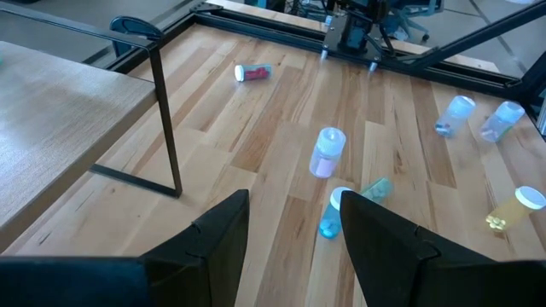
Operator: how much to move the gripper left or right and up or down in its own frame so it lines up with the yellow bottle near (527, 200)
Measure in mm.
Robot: 263 mm right, 92 mm down.
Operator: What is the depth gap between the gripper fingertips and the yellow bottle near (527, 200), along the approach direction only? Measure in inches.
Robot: About 6.5 in.
